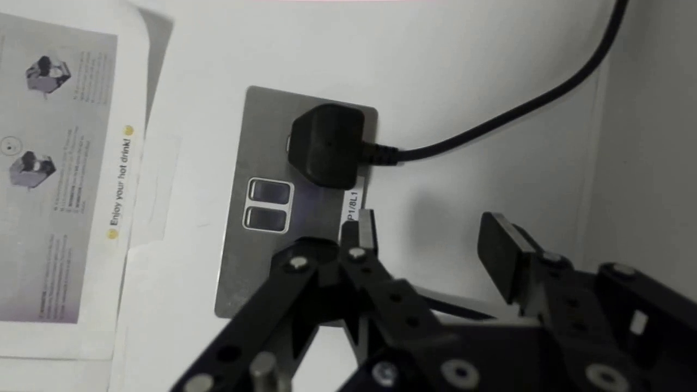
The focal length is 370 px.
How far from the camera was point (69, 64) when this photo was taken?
0.724ft

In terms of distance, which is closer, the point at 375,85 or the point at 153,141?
the point at 153,141

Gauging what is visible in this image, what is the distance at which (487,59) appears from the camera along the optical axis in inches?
10.46

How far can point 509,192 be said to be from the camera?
0.270m

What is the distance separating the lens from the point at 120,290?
0.227m

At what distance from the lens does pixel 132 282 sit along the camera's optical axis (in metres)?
0.229

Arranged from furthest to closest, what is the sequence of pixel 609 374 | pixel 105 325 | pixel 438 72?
pixel 438 72 > pixel 105 325 > pixel 609 374

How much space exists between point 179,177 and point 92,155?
0.168 ft

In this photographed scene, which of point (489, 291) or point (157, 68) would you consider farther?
point (489, 291)

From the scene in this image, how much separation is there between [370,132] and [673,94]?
0.193 meters

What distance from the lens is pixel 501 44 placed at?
0.267 m

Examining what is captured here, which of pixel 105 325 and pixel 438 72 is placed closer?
pixel 105 325

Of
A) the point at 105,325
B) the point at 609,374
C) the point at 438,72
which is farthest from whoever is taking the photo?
the point at 438,72

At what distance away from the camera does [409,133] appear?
256 mm

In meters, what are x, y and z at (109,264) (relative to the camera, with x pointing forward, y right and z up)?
(0.226, -0.141, -0.042)

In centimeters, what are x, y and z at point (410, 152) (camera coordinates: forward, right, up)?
(24.3, 4.4, 2.8)

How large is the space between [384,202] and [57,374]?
0.737 ft

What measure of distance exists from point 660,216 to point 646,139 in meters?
0.053

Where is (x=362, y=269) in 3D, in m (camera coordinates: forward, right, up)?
(0.119, 0.006, -0.024)

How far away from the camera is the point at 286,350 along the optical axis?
10.1 centimetres

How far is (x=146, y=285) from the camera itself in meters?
0.230

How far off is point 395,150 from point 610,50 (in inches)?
7.54

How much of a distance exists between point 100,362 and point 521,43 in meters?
0.350
